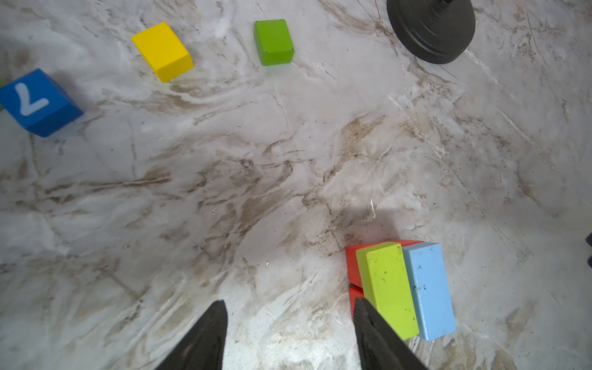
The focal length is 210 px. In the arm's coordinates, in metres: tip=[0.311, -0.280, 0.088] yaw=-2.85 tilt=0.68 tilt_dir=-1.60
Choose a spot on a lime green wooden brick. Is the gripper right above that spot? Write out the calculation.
Lime green wooden brick: pixel (388, 288)
Going straight down, the gripper lands at: (266, 279)
Gap right in the picture ~ 0.079 m
Gap up in the picture ~ -0.002 m
Picture right, in the arm's axes = (cos(yaw), sin(yaw)) = (cos(-2.85), sin(-2.85)) = (-0.958, -0.287)
Picture up, in the arm's axes = (-sin(yaw), cos(yaw)) = (0.287, -0.958)
Move = gap right * picture right + gap up * picture up = 0.079 * (-0.958, -0.287) + (-0.002) * (0.287, -0.958) = (-0.076, -0.021) m
New position = tip + move = (0.311, -0.280) + (-0.076, -0.021) = (0.235, -0.301) m
Length of the move = sqrt((-0.076)**2 + (-0.021)**2) = 0.079 m
Lined up (within 0.02 m)? 0.079 >= 0.02, so no
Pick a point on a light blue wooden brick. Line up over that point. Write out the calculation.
Light blue wooden brick: pixel (428, 288)
Going straight down, the gripper lands at: (266, 279)
Gap right in the picture ~ 0.113 m
Gap up in the picture ~ -0.004 m
Picture right, in the arm's axes = (cos(yaw), sin(yaw)) = (cos(-2.85), sin(-2.85)) = (-0.958, -0.287)
Picture up, in the arm's axes = (-sin(yaw), cos(yaw)) = (0.287, -0.958)
Move = gap right * picture right + gap up * picture up = 0.113 * (-0.958, -0.287) + (-0.004) * (0.287, -0.958) = (-0.109, -0.029) m
New position = tip + move = (0.311, -0.280) + (-0.109, -0.029) = (0.202, -0.309) m
Length of the move = sqrt((-0.109)**2 + (-0.029)**2) = 0.113 m
Already lined up (within 0.02 m)? 0.113 >= 0.02, so no
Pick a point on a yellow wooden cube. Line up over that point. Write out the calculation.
Yellow wooden cube: pixel (162, 51)
Going straight down, the gripper lands at: (266, 279)
Gap right in the picture ~ -0.086 m
Gap up in the picture ~ 0.165 m
Picture right, in the arm's axes = (cos(yaw), sin(yaw)) = (cos(-2.85), sin(-2.85)) = (-0.958, -0.287)
Picture up, in the arm's axes = (-sin(yaw), cos(yaw)) = (0.287, -0.958)
Move = gap right * picture right + gap up * picture up = -0.086 * (-0.958, -0.287) + 0.165 * (0.287, -0.958) = (0.130, -0.133) m
New position = tip + move = (0.311, -0.280) + (0.130, -0.133) = (0.441, -0.413) m
Length of the move = sqrt(0.130**2 + (-0.133)**2) = 0.186 m
Already lined up (within 0.02 m)? 0.186 >= 0.02, so no
